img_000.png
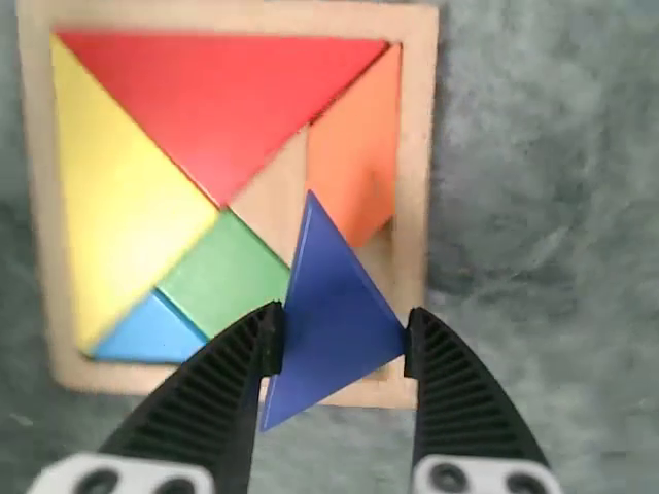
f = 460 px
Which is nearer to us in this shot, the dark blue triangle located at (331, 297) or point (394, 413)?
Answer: The dark blue triangle located at (331, 297).
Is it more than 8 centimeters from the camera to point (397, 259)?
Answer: Yes.
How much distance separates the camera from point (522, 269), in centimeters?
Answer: Approx. 14.6 centimeters.
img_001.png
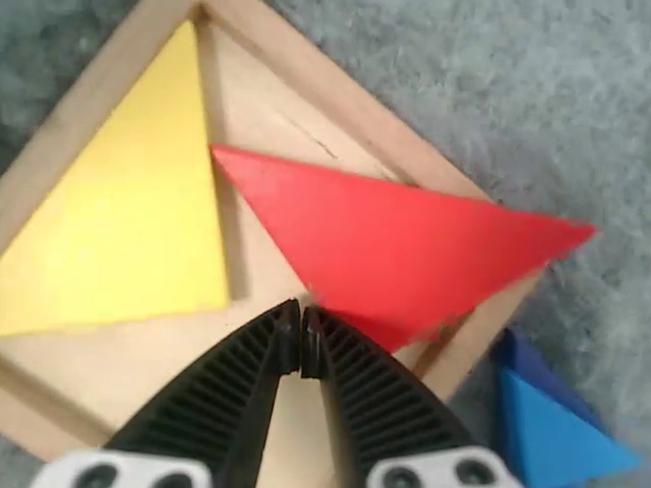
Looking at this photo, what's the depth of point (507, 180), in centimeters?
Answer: Approx. 13.2 centimeters.
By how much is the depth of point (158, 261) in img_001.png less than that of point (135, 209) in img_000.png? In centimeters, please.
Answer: 3.0 centimeters.
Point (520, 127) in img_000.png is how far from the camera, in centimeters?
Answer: Approx. 13.9 centimeters.
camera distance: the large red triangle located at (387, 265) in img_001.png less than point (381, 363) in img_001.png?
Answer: No.
